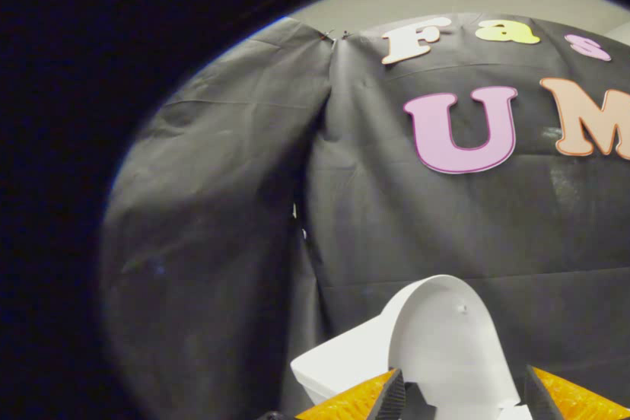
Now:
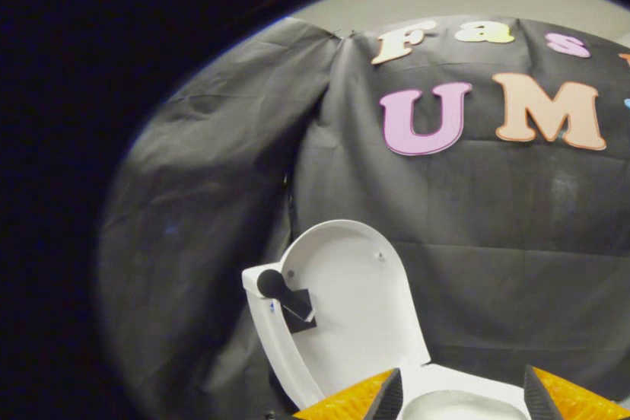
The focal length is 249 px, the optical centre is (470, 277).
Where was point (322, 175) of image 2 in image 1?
[343, 202]
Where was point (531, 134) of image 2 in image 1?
[589, 147]
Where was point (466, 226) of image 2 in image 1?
[531, 252]
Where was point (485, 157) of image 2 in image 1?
[541, 173]
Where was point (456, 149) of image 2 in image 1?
[508, 165]
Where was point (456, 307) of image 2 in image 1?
[527, 337]
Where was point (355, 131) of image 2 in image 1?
[376, 145]
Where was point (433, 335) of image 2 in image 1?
hidden
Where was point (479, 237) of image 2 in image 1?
[546, 263]
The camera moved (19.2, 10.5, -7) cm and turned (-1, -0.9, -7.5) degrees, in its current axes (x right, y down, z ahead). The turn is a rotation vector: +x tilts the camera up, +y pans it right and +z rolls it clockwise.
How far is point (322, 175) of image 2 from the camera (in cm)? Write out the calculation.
Match in image 1: (343, 202)
Lens distortion: too large to triangulate
Depth by eye ≈ 67.7 cm
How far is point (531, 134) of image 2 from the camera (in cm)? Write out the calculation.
Match in image 1: (589, 147)
Lens distortion: too large to triangulate
Depth by eye ≈ 58.5 cm
